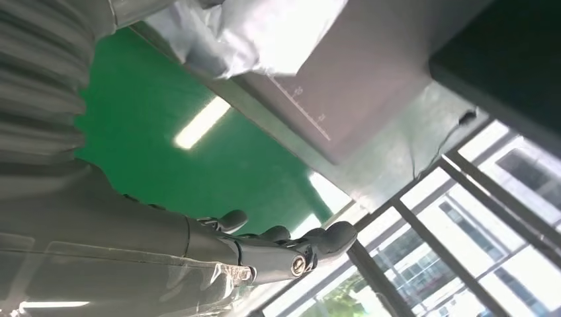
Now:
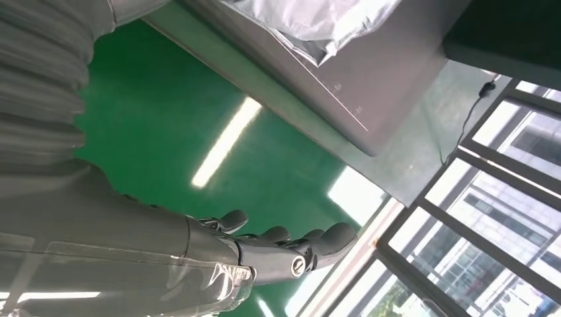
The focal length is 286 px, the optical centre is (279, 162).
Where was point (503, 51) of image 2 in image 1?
[485, 88]
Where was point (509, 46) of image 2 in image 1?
[493, 84]
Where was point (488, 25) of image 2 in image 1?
[478, 54]
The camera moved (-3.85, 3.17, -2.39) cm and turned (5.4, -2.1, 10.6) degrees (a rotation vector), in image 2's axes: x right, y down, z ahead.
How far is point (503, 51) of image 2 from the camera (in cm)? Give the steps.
Same point in image 1: (485, 88)
Lens distortion: small
Without the rotation = (485, 88) rotated by (-5.4, 2.1, -10.6) degrees = (481, 77)
Shift in y = 77 - 51 = 26 px
Pixels from centre = 77 - 162 = -85 px
Depth = (focal length * move down - pixels from centre * move ahead) / shift = (286 * 3.17 - (-85) * (-2.39)) / 26 = (906.62 - 203.15) / 26 = 703.47 / 26 = 27.1 cm
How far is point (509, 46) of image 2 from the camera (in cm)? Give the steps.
Same point in image 1: (493, 84)
Lens distortion: small
Without the rotation = (493, 84) rotated by (-5.4, 2.1, -10.6) degrees = (488, 72)
Shift in y = 72 - 46 = 26 px
Pixels from centre = 72 - 162 = -90 px
Depth = (focal length * move down - pixels from centre * move ahead) / shift = (286 * 3.17 - (-90) * (-2.39)) / 26 = (906.62 - 215.1) / 26 = 691.52 / 26 = 26.6 cm
